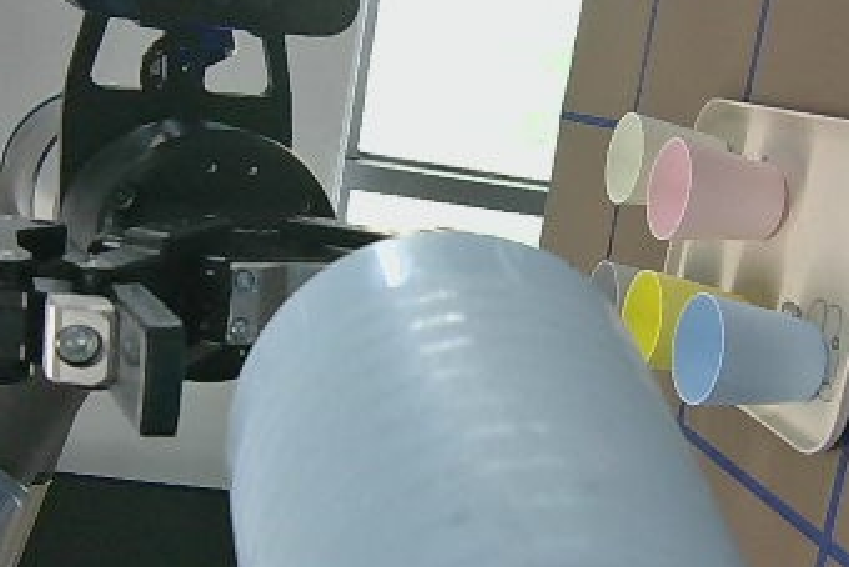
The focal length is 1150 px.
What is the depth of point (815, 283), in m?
0.802
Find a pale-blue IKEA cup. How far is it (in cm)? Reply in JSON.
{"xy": [745, 353], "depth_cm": 75.1}
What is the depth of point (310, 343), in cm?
15.5
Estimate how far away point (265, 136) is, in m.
0.360
